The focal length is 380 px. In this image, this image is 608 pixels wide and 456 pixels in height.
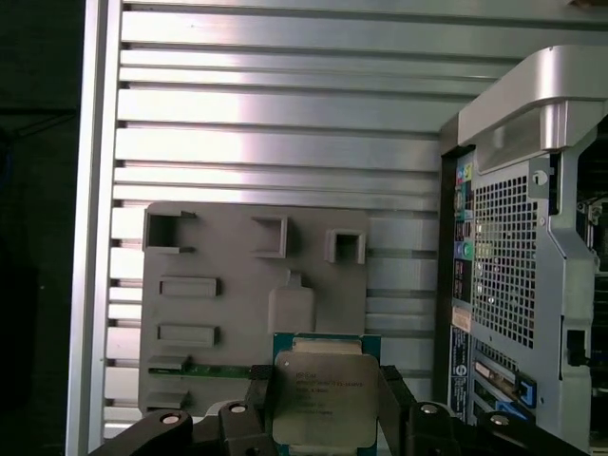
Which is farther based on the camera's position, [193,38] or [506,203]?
[193,38]

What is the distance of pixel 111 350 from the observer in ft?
1.224

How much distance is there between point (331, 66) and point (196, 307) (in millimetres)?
274

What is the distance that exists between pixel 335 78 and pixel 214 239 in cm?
20.1

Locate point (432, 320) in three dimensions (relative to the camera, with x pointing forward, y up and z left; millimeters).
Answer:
(374, -88, -130)

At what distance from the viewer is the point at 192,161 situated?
376mm

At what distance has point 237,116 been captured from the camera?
0.376 m

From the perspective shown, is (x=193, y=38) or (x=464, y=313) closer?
(x=464, y=313)

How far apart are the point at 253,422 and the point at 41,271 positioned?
4.458ft

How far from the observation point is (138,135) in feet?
1.236

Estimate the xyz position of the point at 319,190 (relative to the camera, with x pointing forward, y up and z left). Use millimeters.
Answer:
(376, 41, -17)

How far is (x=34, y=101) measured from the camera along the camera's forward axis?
120.7 centimetres

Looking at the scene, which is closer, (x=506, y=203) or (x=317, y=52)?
(x=506, y=203)

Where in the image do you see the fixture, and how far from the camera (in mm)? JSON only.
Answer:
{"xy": [237, 284], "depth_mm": 367}

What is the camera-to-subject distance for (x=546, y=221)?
222mm

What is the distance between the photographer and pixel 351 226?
1.215 ft

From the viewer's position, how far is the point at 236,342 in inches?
14.43

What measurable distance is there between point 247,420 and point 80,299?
342 mm

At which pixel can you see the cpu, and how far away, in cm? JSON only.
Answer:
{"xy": [321, 397], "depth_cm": 15.2}
